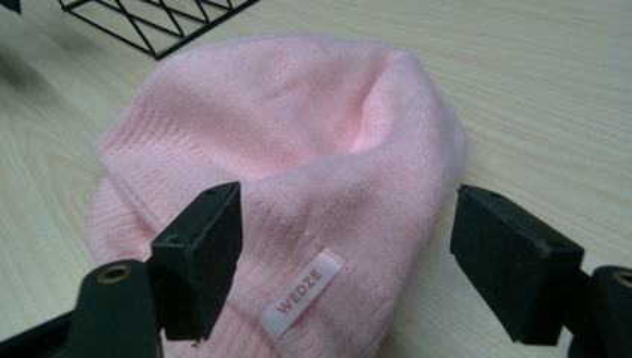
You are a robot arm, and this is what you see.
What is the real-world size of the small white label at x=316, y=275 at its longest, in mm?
~37 mm
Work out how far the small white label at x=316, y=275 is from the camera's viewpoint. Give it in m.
~0.129 m
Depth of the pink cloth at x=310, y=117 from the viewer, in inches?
~6.9 in
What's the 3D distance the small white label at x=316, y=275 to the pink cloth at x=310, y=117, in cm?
~8.5 cm
